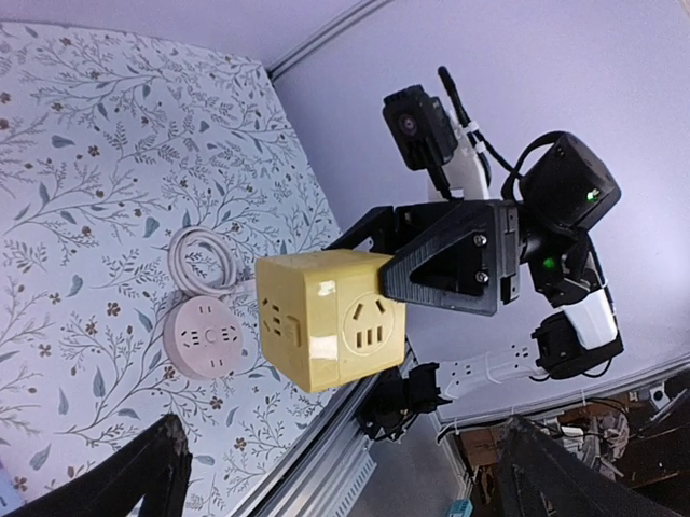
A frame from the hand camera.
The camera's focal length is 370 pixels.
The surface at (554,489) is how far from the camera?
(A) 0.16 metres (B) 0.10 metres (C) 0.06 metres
(C) 0.06 metres

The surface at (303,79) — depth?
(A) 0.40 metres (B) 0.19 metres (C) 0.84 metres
(C) 0.84 metres

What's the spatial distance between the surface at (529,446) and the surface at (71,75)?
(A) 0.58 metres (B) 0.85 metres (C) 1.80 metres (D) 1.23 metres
(A) 0.58 metres

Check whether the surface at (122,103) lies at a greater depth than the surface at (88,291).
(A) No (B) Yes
(B) Yes

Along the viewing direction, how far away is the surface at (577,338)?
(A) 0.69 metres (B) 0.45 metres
(B) 0.45 metres

